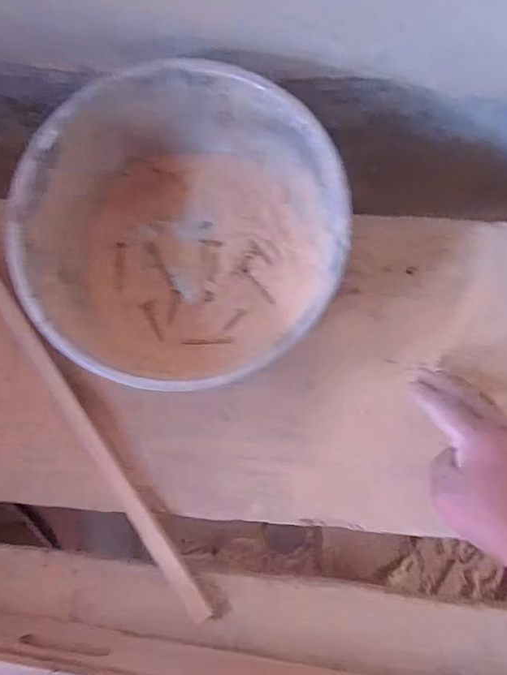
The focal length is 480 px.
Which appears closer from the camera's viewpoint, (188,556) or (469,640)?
(469,640)

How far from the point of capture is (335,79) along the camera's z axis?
47.2cm

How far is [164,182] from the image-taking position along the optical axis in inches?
18.99

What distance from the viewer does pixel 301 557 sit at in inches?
41.98

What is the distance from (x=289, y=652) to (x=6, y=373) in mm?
377

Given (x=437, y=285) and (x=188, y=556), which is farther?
(x=188, y=556)

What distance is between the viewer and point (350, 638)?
41.3 centimetres

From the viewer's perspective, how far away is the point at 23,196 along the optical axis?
1.338 feet

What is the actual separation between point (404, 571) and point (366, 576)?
0.089 m

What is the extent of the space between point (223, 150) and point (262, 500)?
1.107 ft

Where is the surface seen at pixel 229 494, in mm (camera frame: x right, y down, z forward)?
(-23, 149, 438)

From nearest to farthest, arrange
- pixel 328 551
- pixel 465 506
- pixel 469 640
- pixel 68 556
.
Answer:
pixel 465 506, pixel 469 640, pixel 68 556, pixel 328 551

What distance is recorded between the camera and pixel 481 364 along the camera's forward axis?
1.464 feet

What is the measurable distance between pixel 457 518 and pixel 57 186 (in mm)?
425

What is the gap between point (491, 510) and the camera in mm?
317

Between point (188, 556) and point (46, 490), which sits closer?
point (46, 490)

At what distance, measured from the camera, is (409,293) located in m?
0.461

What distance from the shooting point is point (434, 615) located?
0.409m

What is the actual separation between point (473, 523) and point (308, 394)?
17.8 cm

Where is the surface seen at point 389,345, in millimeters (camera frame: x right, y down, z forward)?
(130, 8, 453)

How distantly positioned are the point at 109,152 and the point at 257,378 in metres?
0.250

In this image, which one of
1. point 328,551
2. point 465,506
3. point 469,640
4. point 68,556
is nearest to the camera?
point 465,506

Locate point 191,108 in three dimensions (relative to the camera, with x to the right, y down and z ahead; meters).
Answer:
(-0.057, -0.210, 0.457)
